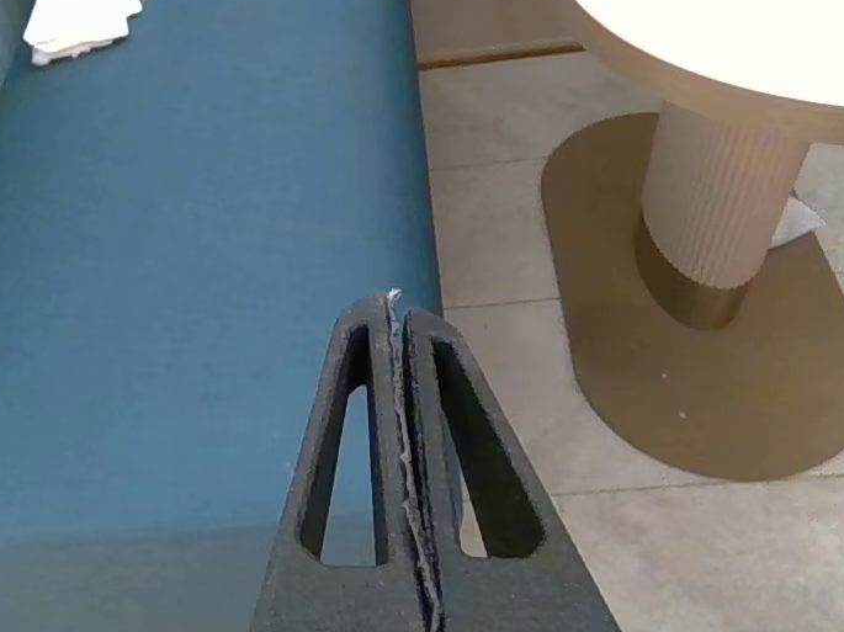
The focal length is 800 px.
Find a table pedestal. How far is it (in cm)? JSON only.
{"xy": [717, 212], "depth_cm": 100.3}
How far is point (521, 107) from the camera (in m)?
1.503
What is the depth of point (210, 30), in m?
0.976
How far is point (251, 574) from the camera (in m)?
0.646
